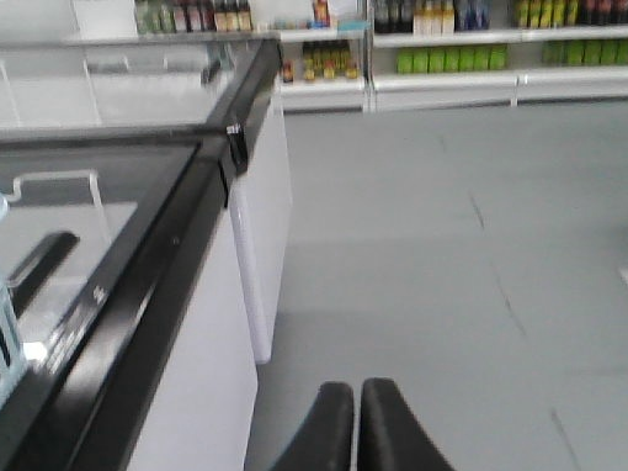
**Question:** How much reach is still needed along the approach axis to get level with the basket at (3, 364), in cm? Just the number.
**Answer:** 27.2

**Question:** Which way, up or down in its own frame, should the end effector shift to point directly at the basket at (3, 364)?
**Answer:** down

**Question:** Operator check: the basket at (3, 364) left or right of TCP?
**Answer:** left

